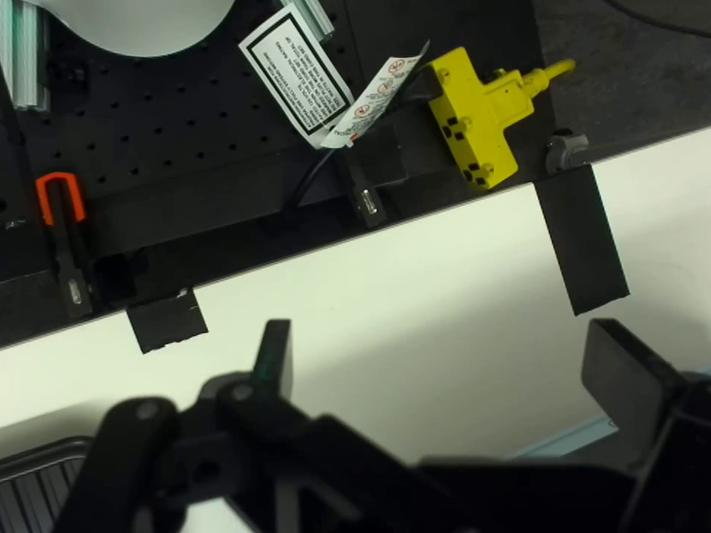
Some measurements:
Need to know the nearer one: the surface at [582, 205] or the surface at [657, 78].
(a) the surface at [657, 78]
(b) the surface at [582, 205]
b
distance the surface at [433, 178] and the surface at [582, 205]
(a) 24.6 centimetres
(b) 2.9 centimetres
(c) 5.9 centimetres
(d) 12.0 centimetres
d
Distance of the surface at [90, 274] from the lens?
(a) 39.8 centimetres
(b) 22.2 centimetres
(c) 12.4 centimetres
a
Can you tell if the surface at [263, 53] is more than 22 centimetres away from the camera?
(a) No
(b) Yes
b
